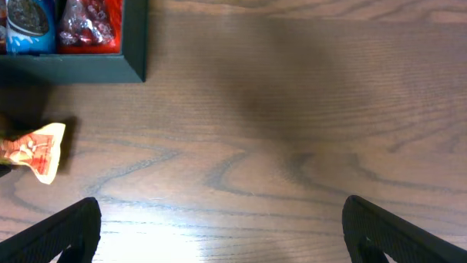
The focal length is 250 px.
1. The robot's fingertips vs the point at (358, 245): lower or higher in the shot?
higher
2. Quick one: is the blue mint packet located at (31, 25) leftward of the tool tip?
yep
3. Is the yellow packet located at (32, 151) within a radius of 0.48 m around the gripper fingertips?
yep
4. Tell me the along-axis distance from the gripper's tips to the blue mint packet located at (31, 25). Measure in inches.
7.4 in
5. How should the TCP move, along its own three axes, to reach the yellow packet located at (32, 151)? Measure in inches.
left 7.8 in, down 2.5 in, forward 6.0 in
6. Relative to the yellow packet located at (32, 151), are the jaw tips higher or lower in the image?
lower
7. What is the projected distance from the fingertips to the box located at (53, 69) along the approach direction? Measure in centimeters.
18.4 cm
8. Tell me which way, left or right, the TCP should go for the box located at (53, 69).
left
